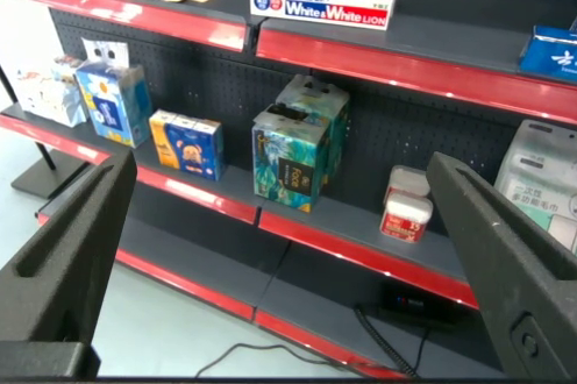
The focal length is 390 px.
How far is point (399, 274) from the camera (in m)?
0.711
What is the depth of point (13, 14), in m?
2.224
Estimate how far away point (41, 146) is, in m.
1.533
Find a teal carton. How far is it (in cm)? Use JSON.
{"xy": [291, 140], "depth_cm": 68.7}
